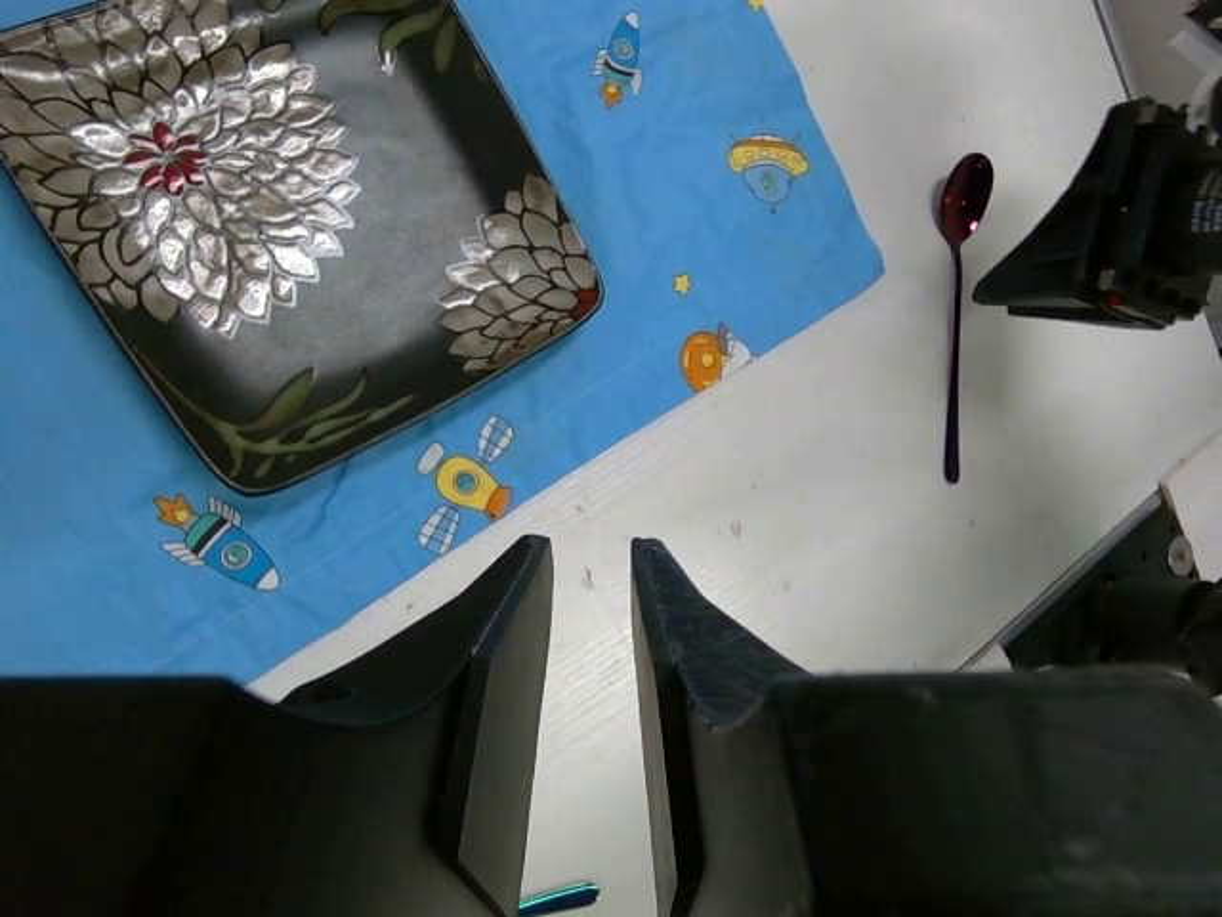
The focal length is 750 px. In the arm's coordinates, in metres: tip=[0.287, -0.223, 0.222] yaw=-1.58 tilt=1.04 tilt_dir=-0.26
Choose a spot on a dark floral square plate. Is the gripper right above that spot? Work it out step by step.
Dark floral square plate: at (294, 195)
Spot straight below the gripper: (425, 545)
Error right in the image ~ -0.061 m
Error up in the image ~ 0.150 m
Image right, in the arm's axes = (cos(yaw), sin(yaw)) = (cos(-1.58), sin(-1.58)) = (-0.009, -1.000)
Image up, in the arm's axes = (-sin(yaw), cos(yaw)) = (1.000, -0.009)
Move = error right * image right + error up * image up = -0.061 * (-0.009, -1.000) + 0.150 * (1.000, -0.009) = (0.151, 0.060) m
Target = tip + move = (0.287, -0.223) + (0.151, 0.060) = (0.438, -0.163) m
Length of the move = sqrt(0.151**2 + 0.060**2) = 0.162 m
Lined up (within 0.02 m)? 0.162 >= 0.02, so no
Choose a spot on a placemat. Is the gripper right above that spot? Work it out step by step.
Placemat: at (669, 119)
Spot straight below the gripper: (425, 545)
Error right in the image ~ 0.122 m
Error up in the image ~ 0.227 m
Image right, in the arm's axes = (cos(yaw), sin(yaw)) = (cos(-1.58), sin(-1.58)) = (-0.009, -1.000)
Image up, in the arm's axes = (-sin(yaw), cos(yaw)) = (1.000, -0.009)
Move = error right * image right + error up * image up = 0.122 * (-0.009, -1.000) + 0.227 * (1.000, -0.009) = (0.226, -0.124) m
Target = tip + move = (0.287, -0.223) + (0.226, -0.124) = (0.513, -0.347) m
Length of the move = sqrt(0.226**2 + (-0.124)**2) = 0.258 m
Lined up (within 0.02 m)? 0.258 >= 0.02, so no
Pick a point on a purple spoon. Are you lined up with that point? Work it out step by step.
Purple spoon: at (969, 186)
Spot straight below the gripper: (425, 545)
Error right in the image ~ 0.330 m
Error up in the image ~ 0.224 m
Image right, in the arm's axes = (cos(yaw), sin(yaw)) = (cos(-1.58), sin(-1.58)) = (-0.009, -1.000)
Image up, in the arm's axes = (-sin(yaw), cos(yaw)) = (1.000, -0.009)
Move = error right * image right + error up * image up = 0.330 * (-0.009, -1.000) + 0.224 * (1.000, -0.009) = (0.221, -0.332) m
Target = tip + move = (0.287, -0.223) + (0.221, -0.332) = (0.508, -0.555) m
Length of the move = sqrt(0.221**2 + (-0.332)**2) = 0.399 m
Lined up (within 0.02 m)? 0.399 >= 0.02, so no
